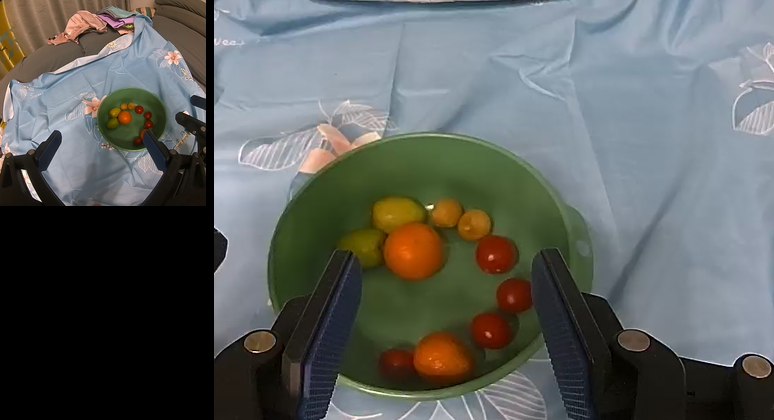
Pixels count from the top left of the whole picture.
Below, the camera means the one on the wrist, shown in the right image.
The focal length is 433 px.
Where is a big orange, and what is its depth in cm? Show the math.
Position in the image: (414, 251)
Endpoints: (381, 253), (444, 250)
Size in the image = √((444 − 381)² + (253 − 250)²) = 63 px
Real size ≈ 4.8 cm
Depth = focal length × real size / size in the image = 433 × 4.8 / 63 = 33.0 cm
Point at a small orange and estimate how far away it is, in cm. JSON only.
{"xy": [443, 355], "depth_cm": 26.9}
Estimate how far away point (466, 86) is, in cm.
45.7
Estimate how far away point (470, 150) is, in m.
0.340
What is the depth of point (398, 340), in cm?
30.1
